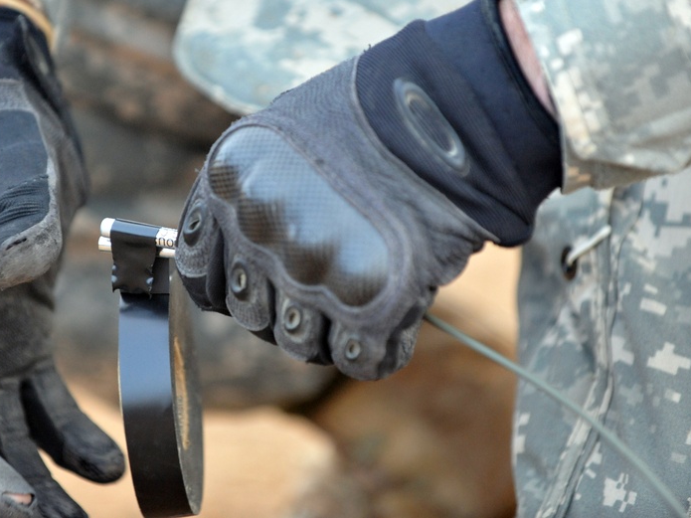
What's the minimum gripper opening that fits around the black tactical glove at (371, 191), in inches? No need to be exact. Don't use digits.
Four inches
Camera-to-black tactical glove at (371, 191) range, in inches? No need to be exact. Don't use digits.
Twenty-four inches
